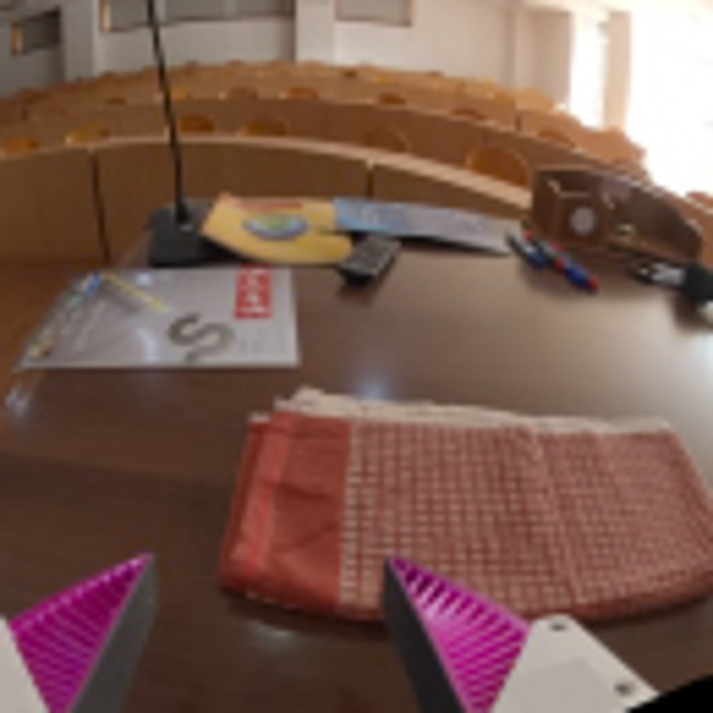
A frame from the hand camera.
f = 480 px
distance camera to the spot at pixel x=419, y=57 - 6030 millimeters.
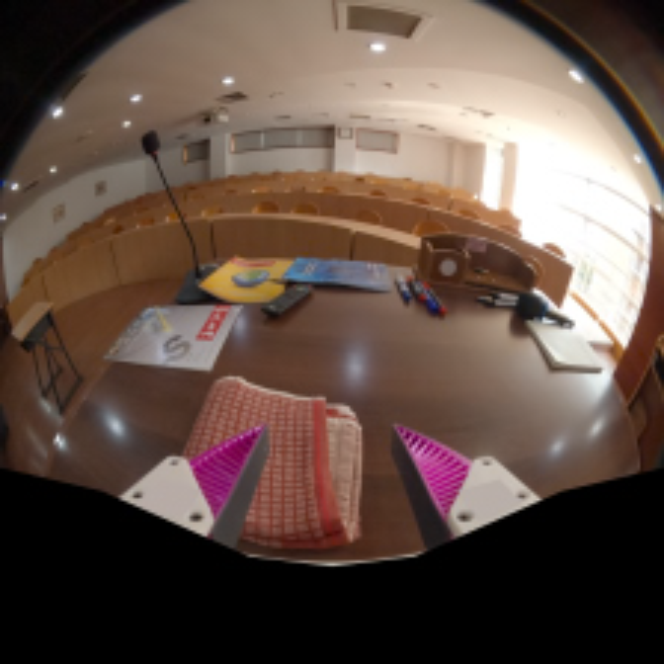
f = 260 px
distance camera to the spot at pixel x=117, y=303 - 2328 millimeters.
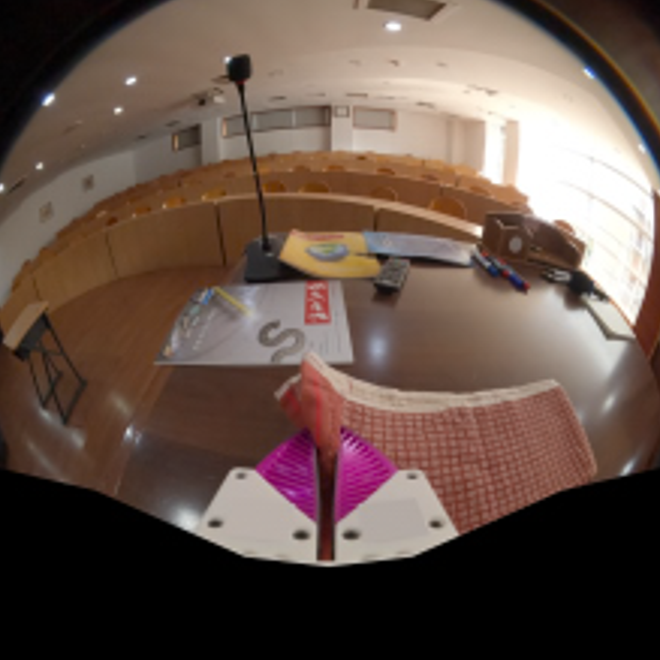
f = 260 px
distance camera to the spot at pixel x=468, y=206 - 2375 millimeters.
